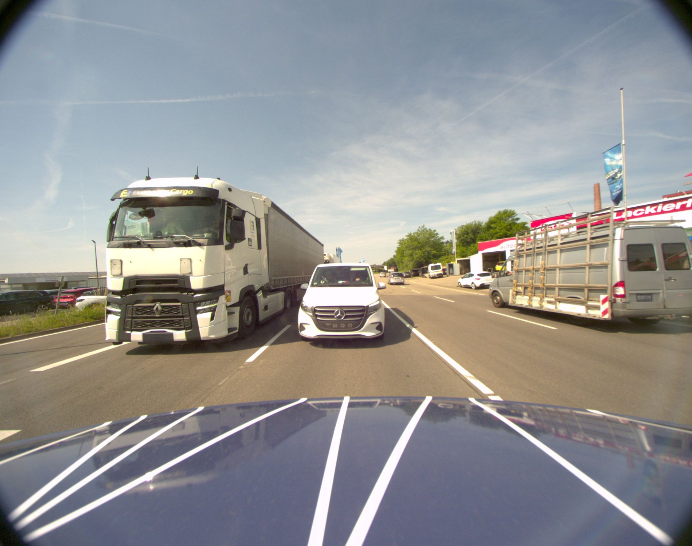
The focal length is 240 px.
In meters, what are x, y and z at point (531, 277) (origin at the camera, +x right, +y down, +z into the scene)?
(6.28, 0.05, 8.28)

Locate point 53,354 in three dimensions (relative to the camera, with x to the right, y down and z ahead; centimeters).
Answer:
(-683, 183, 565)

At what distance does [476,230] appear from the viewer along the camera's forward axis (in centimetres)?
4801

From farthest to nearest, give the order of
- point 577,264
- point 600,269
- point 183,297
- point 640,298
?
point 577,264, point 600,269, point 640,298, point 183,297

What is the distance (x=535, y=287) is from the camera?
25.2ft

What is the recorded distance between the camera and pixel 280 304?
865 cm

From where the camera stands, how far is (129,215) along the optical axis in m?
5.21

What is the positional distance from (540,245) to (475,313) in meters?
3.35

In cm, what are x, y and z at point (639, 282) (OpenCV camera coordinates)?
(609, 14, 508)

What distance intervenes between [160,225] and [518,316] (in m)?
11.6

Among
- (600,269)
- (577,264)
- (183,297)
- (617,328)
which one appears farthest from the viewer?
(577,264)

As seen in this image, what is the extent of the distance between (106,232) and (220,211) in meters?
2.35

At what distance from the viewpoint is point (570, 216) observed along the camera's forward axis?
17728 millimetres

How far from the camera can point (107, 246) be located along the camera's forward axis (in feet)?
15.9

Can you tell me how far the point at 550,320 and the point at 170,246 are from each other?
10.8 metres

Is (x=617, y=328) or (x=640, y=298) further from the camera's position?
(x=617, y=328)

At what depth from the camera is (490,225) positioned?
44.5 meters

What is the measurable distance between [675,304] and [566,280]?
197 centimetres

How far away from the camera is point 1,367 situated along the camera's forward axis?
4.92 m

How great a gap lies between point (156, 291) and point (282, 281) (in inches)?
172

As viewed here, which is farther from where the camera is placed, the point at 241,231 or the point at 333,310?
the point at 241,231

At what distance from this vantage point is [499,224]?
4232 centimetres

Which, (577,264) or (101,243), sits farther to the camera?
(577,264)
